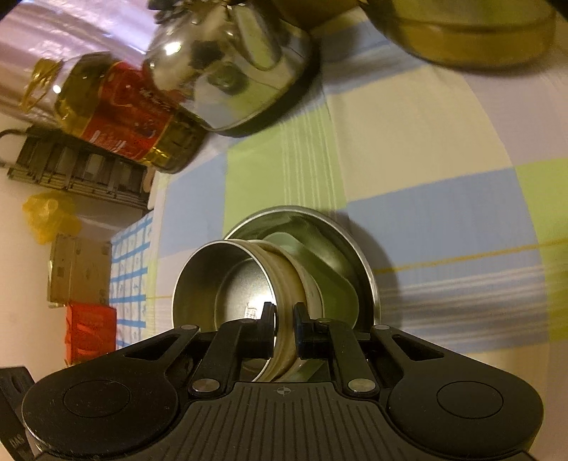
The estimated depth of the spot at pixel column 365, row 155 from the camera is 0.253 m.
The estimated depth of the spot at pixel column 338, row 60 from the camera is 0.300 m.
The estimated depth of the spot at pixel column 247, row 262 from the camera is 0.198 m.
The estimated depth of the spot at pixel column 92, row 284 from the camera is 1.259 m.
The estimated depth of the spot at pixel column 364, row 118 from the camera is 0.261 m.
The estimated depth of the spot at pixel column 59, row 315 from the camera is 1.074 m.
